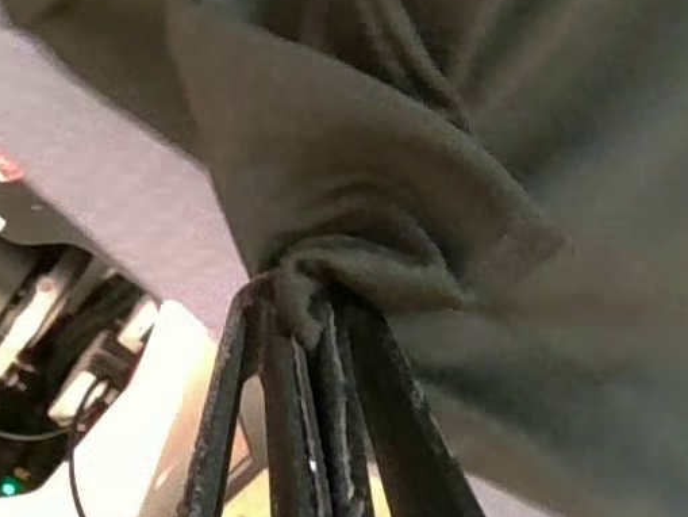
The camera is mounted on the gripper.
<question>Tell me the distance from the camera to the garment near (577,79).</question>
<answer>160 mm</answer>
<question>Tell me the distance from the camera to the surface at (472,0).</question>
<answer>153 mm</answer>
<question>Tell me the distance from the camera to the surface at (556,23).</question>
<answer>157 mm</answer>
